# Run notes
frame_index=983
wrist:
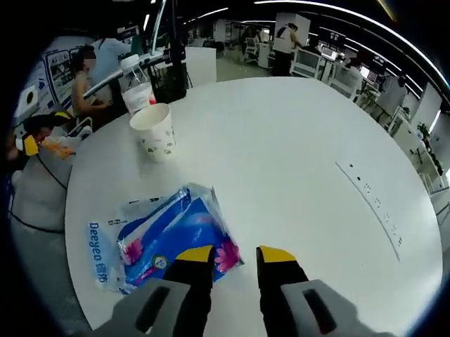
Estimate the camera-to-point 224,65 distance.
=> 306.1 cm
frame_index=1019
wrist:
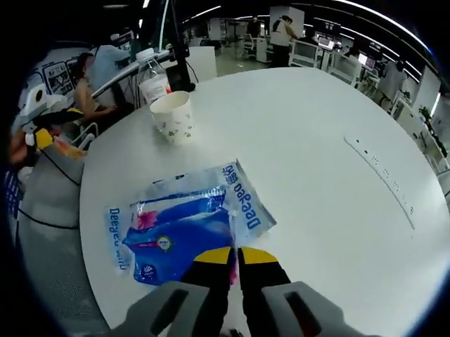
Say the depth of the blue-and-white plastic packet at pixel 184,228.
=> 15.1 cm
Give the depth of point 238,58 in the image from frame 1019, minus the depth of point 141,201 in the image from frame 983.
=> 310.0 cm
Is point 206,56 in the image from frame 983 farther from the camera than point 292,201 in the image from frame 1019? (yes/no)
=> yes
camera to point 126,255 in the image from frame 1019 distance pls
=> 13.7 cm
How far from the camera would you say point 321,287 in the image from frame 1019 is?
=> 11.5 cm
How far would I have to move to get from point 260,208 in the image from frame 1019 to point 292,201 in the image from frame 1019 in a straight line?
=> 5.7 cm
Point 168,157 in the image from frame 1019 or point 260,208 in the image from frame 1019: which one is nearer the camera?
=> point 260,208 in the image from frame 1019
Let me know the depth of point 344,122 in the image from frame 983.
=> 35.3 cm
